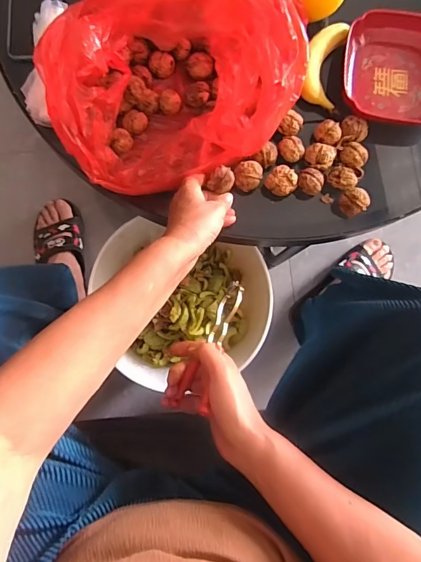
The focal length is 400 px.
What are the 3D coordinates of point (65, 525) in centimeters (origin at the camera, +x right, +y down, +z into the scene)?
(-14.3, 23.3, 40.3)

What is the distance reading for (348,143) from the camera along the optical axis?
53.2 centimetres

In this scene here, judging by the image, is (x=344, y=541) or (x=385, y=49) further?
(x=385, y=49)

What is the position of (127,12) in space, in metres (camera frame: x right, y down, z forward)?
(-0.103, -0.336, 0.462)

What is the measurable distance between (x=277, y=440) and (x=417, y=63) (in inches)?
21.43

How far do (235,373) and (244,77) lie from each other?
0.342m

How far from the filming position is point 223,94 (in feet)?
1.643

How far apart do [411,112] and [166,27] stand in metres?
0.359

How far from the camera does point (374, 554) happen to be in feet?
1.139

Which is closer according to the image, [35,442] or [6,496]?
[6,496]

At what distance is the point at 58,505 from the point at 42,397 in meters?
0.188

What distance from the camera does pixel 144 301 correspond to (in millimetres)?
367

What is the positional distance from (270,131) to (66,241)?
1.721ft

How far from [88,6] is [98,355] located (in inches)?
15.01

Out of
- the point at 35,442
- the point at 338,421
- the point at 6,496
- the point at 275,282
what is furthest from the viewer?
the point at 275,282

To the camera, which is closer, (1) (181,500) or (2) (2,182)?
(1) (181,500)

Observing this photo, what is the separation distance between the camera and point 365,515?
36.7cm

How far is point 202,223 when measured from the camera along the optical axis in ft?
1.336

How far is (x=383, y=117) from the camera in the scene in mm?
560

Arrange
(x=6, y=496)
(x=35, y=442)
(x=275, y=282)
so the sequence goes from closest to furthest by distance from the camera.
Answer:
(x=6, y=496) → (x=35, y=442) → (x=275, y=282)

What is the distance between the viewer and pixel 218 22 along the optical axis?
457mm

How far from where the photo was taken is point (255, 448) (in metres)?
0.388

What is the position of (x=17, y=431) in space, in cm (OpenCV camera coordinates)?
(-13.4, 10.2, 27.8)
